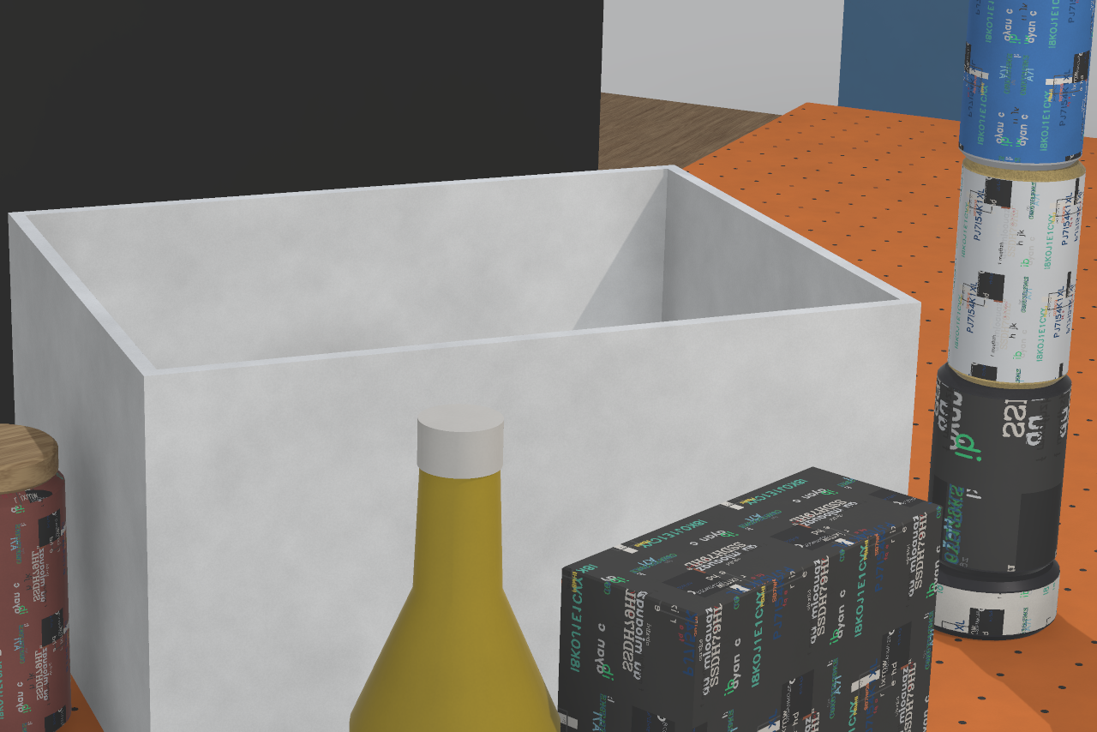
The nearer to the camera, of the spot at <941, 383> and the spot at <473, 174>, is the spot at <941, 383>.
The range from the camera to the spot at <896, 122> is 2.8 meters.
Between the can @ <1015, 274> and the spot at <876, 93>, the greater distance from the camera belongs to the spot at <876, 93>.
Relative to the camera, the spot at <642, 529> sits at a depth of 1.4 meters.
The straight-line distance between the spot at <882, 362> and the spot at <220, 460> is 0.3 meters.
